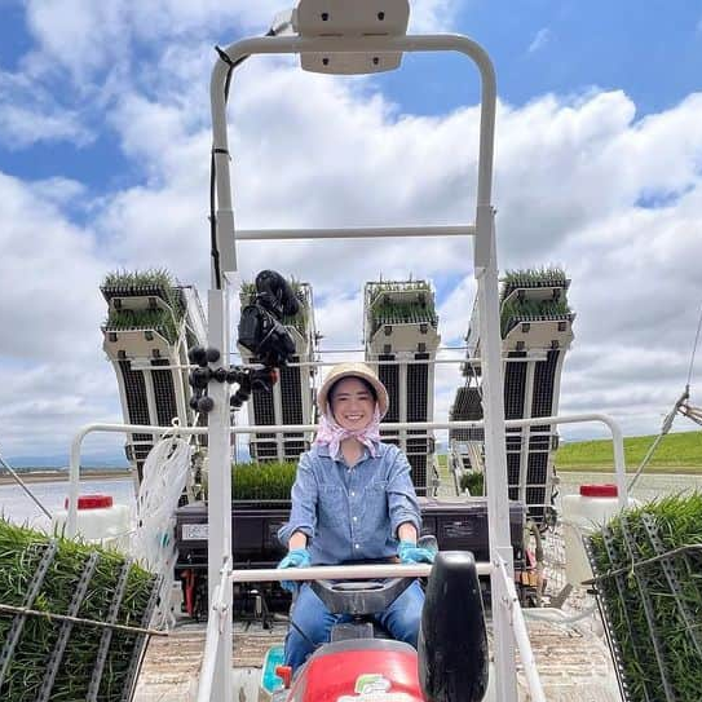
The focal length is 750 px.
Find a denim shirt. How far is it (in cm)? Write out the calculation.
Position in the image: (352, 504)
Edges: (281, 529), (414, 488)
Size in pixels = √((414 − 281)² + (529 − 488)²) = 139 px
Real size ≈ 44.0 cm
Distance = focal length × real size ÷ size in pixels = 750 × 44.0 ÷ 139 = 237.4 cm
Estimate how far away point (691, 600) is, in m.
1.547
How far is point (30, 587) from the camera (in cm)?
150.4
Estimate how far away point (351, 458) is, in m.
2.402
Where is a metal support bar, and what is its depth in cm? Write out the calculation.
Position in the image: (356, 232)
Edges: (233, 234), (473, 229)
Size in pixels = √((473 − 233)² + (234 − 229)²) = 240 px
Real size ≈ 64.5 cm
Distance = focal length × real size ÷ size in pixels = 750 × 64.5 ÷ 240 = 201.6 cm
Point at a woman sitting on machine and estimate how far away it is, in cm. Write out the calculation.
Position in the image: (351, 508)
Edges: (297, 667), (358, 363)
Size in pixels = √((358 − 297)² + (667 − 363)²) = 310 px
Real size ≈ 97.4 cm
Distance = focal length × real size ÷ size in pixels = 750 × 97.4 ÷ 310 = 235.6 cm
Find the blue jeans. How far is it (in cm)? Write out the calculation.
Position in the image: (326, 621)
Edges: (286, 632), (420, 610)
Size in pixels = √((420 − 286)² + (632 − 610)²) = 136 px
Real size ≈ 38.9 cm
Distance = focal length × real size ÷ size in pixels = 750 × 38.9 ÷ 136 = 214.5 cm
